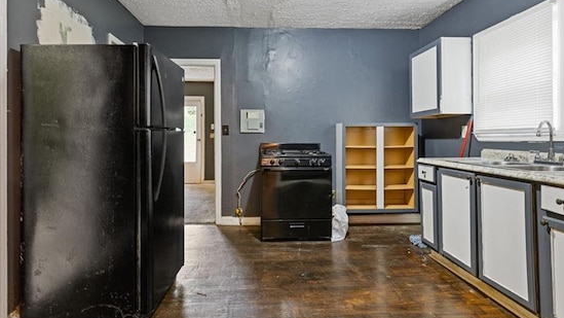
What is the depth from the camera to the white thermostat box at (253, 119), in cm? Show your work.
Edge pixels: (239, 121), (265, 121)
Real size parallel to the image plane ≈ 31.8 cm
Size in pixels = 265 − 239 = 26 px
Focal length ≈ 360 px
Depth = focal length × real size ÷ size in pixels = 360 × 31.8 ÷ 26 = 440.3 cm
